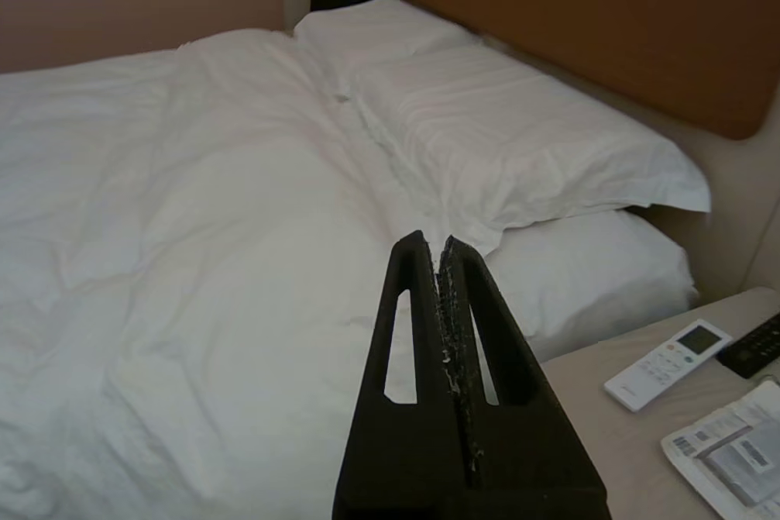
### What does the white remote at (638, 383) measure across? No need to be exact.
about 5 cm

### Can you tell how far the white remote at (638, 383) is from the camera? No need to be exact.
about 62 cm

